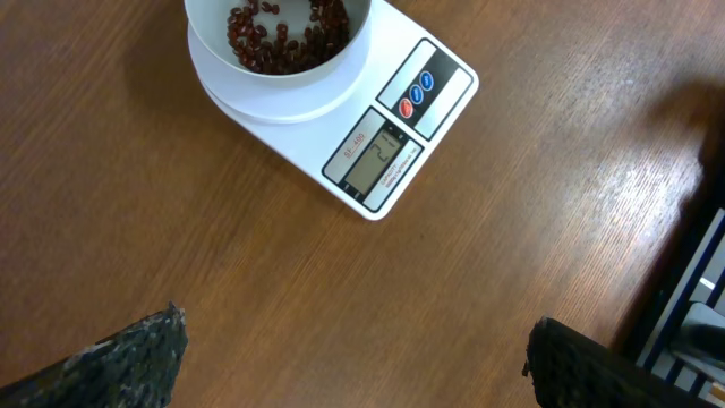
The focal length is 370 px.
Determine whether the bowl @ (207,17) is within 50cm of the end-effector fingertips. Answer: Yes.
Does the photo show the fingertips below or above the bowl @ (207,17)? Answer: Below.
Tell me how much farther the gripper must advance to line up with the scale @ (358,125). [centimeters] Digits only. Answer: 21.9
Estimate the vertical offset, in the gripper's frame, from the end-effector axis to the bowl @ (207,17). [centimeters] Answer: 7.7 up
